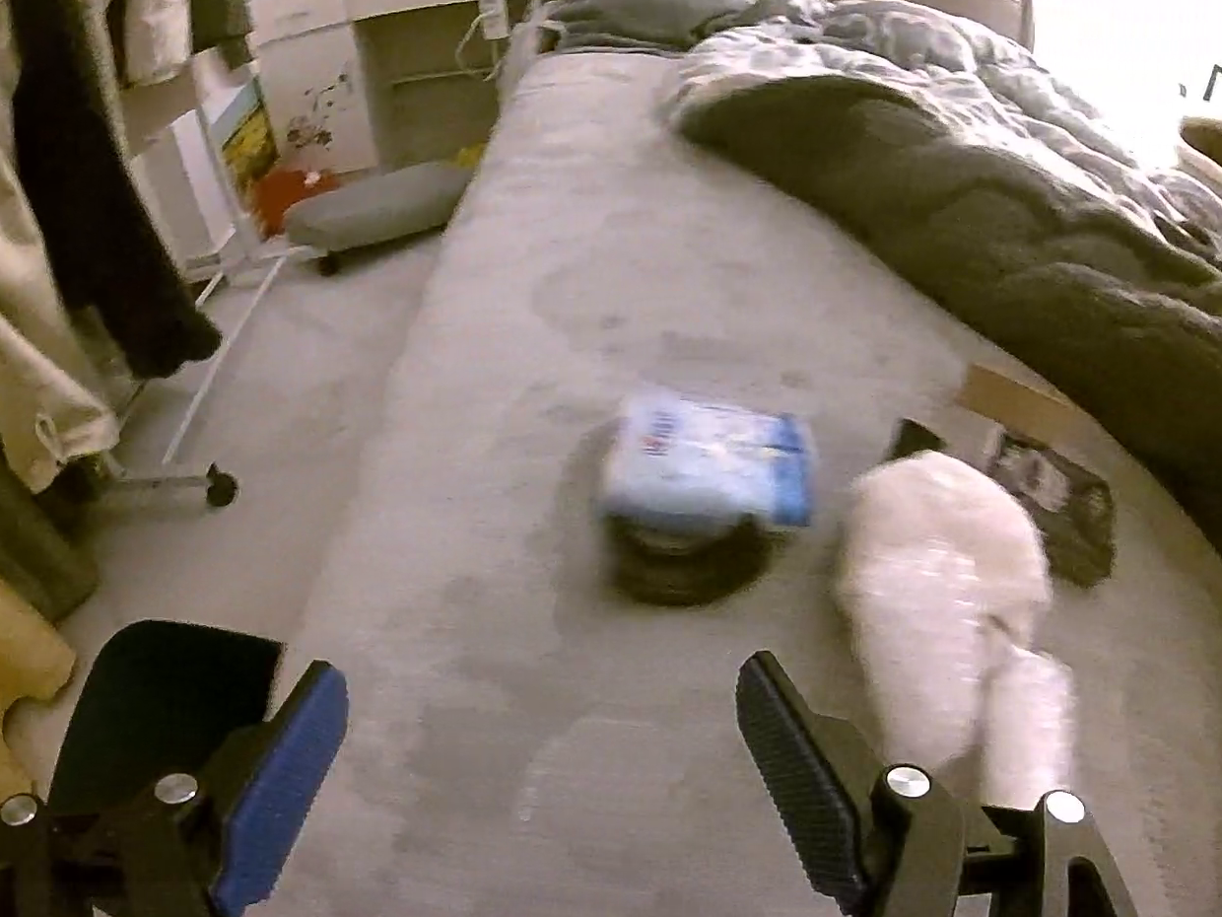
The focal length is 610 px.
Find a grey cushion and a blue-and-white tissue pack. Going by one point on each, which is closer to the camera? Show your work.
Grey cushion: pixel (413, 200), depth ≈ 123.4 cm
Blue-and-white tissue pack: pixel (692, 467), depth ≈ 19.7 cm
Compare the depths: 19.7 < 123.4
Closer: blue-and-white tissue pack
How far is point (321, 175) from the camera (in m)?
1.41
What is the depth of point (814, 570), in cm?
19.0
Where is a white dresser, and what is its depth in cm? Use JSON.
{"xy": [358, 53], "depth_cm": 119.6}
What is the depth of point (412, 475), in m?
0.25
